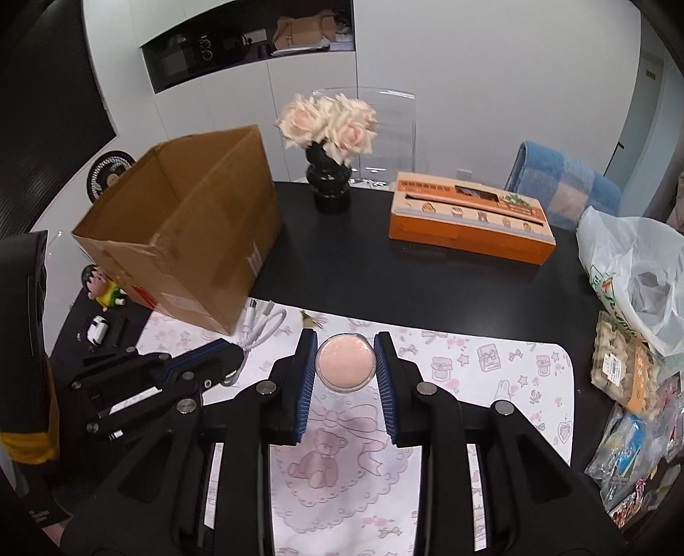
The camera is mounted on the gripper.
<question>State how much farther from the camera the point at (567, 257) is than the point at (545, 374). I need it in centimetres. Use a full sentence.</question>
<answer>Compared with the point at (545, 374), the point at (567, 257) is farther from the lens by 13.6 cm.</answer>
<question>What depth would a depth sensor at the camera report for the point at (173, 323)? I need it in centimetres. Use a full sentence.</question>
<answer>In camera coordinates, the point at (173, 323) has a depth of 41.1 cm.</answer>
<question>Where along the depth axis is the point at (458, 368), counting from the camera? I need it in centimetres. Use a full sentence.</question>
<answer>The point at (458, 368) appears at a camera distance of 34.2 cm.</answer>
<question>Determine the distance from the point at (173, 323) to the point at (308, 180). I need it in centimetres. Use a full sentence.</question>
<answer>The point at (173, 323) and the point at (308, 180) are 38.5 cm apart.</answer>
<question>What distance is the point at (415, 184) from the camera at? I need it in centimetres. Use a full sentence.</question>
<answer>The camera sees the point at (415, 184) at a depth of 49.1 cm.</answer>
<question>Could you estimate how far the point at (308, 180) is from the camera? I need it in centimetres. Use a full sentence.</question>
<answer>The camera sees the point at (308, 180) at a depth of 50.4 cm.</answer>
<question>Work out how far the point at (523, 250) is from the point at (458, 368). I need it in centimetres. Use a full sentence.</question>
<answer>The point at (523, 250) and the point at (458, 368) are 26.7 cm apart.</answer>
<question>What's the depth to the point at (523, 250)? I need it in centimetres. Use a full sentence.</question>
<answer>The range from the camera to the point at (523, 250) is 42.2 cm.</answer>
